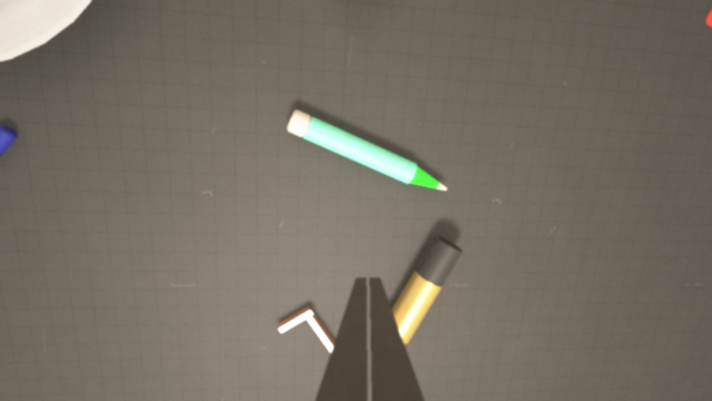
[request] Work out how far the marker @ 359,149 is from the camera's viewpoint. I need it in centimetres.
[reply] About 20.1 cm from the camera.
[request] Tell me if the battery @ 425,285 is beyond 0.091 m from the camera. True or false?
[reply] True.
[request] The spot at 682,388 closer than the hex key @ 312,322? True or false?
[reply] False.
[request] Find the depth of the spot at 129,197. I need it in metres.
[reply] Roughly 0.204 m from the viewpoint.
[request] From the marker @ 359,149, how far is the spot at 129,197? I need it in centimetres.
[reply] Looks like 12.6 cm.
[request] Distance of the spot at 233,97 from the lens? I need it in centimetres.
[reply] 19.8 cm, roughly.
